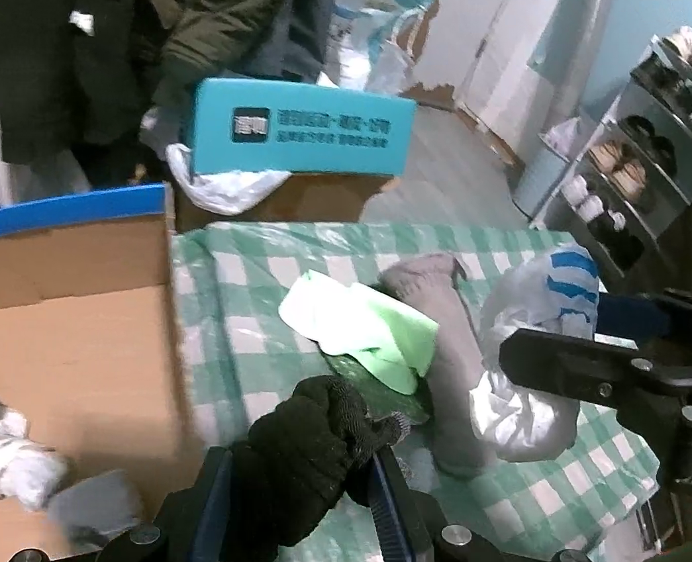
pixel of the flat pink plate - No flat pink plate visible.
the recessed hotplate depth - Not found.
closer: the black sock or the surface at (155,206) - The black sock.
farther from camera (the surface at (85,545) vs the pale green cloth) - The pale green cloth.
